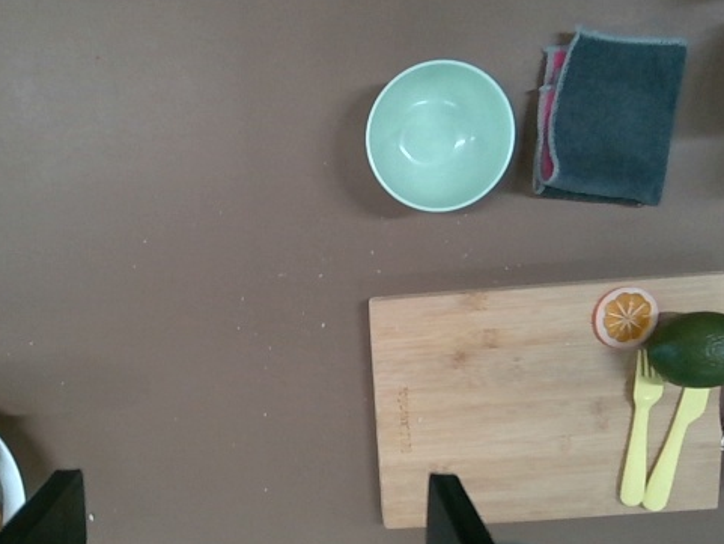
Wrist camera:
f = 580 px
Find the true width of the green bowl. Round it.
around 12 centimeters
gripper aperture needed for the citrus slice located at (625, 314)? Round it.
around 6 centimeters
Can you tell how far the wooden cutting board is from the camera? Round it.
around 55 centimeters
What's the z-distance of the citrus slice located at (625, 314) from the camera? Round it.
around 52 centimeters
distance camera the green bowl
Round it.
around 50 centimeters
